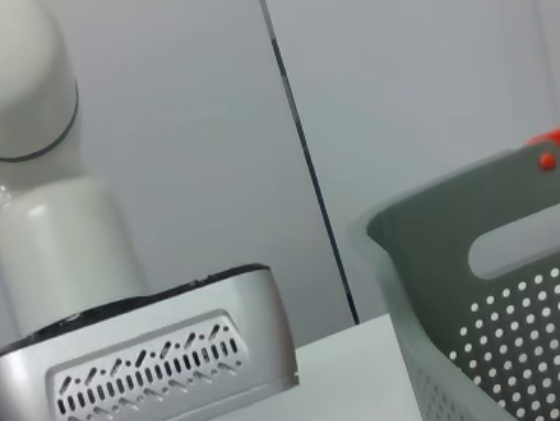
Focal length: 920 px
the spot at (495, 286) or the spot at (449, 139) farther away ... The spot at (449, 139)
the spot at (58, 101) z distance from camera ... 39.0 cm
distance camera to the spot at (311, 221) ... 85.6 cm
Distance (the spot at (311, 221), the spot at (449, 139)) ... 14.6 cm
